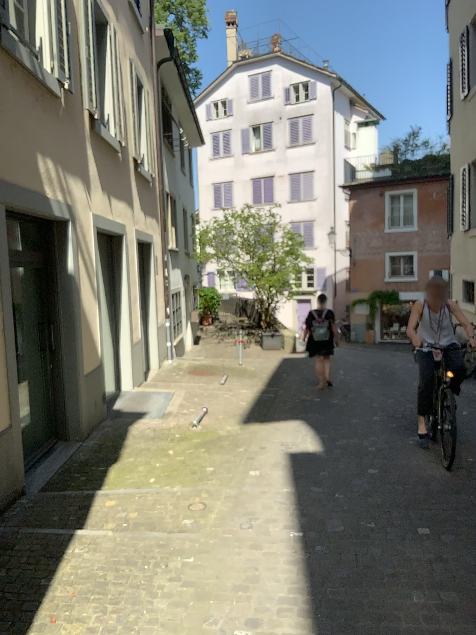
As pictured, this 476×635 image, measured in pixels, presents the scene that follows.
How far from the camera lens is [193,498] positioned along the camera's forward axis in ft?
13.5

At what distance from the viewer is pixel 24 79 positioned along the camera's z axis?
4711 millimetres

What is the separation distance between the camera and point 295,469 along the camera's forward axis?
473 centimetres

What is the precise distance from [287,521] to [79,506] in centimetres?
157

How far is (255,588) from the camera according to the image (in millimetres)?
2738

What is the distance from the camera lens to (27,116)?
4.72 meters

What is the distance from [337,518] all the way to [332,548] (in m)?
0.46

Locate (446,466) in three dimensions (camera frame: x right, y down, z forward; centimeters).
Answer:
(181, 131, 466)

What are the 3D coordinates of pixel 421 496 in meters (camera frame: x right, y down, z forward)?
(1.36, 1.34, 3.97)

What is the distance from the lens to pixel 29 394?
4.80m

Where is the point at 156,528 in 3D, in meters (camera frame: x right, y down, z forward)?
(-0.55, 1.41, 3.55)

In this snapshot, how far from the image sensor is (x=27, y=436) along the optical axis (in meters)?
4.75

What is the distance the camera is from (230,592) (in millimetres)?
2699

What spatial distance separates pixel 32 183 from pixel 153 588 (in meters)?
3.55

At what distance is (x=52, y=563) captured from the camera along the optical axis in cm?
299
